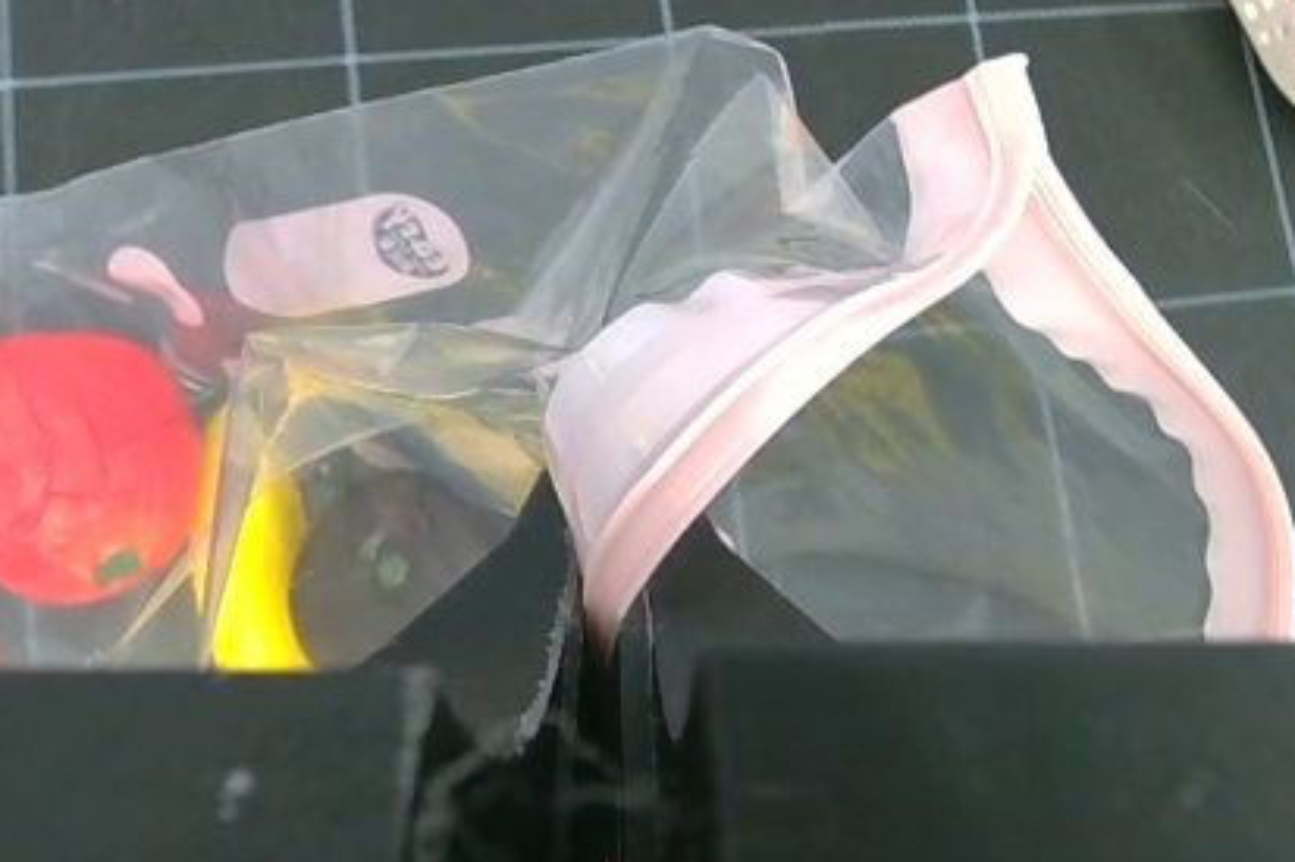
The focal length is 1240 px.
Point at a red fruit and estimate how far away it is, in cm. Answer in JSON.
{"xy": [58, 440], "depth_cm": 34.7}
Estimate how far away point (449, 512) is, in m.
0.337
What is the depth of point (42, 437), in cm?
34.7
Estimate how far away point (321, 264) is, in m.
0.371
